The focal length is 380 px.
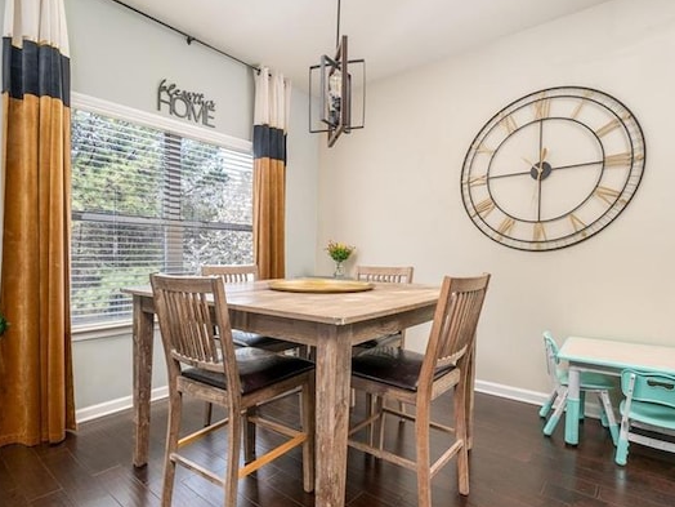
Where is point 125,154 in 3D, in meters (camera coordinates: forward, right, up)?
(2.60, -1.52, 0.71)

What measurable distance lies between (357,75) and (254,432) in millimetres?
3264

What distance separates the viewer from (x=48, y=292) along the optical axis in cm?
205

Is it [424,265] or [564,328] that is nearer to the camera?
[564,328]

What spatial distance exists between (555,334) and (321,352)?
7.45 feet

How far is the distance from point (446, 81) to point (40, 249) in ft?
10.8

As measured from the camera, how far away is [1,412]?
1.98 m

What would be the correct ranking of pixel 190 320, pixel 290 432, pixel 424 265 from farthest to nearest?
1. pixel 424 265
2. pixel 290 432
3. pixel 190 320

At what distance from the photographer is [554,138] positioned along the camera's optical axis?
284 centimetres

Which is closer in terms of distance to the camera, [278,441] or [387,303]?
[387,303]

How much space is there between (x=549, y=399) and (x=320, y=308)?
2.08 meters

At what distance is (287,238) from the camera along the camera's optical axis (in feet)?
12.7

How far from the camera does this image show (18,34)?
1.98 meters

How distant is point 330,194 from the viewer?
4.12 meters

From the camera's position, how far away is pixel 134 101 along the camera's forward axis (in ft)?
8.51

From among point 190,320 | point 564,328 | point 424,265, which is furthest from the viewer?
point 424,265

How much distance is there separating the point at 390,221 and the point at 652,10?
2.26m

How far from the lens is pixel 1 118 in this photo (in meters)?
1.94

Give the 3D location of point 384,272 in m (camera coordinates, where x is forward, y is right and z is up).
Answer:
(2.87, 0.34, -0.14)

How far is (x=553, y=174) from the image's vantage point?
2845mm

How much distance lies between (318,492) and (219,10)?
2.98 metres

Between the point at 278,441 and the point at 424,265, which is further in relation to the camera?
the point at 424,265

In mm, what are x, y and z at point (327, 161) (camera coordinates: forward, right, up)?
(4157, -118, 1013)
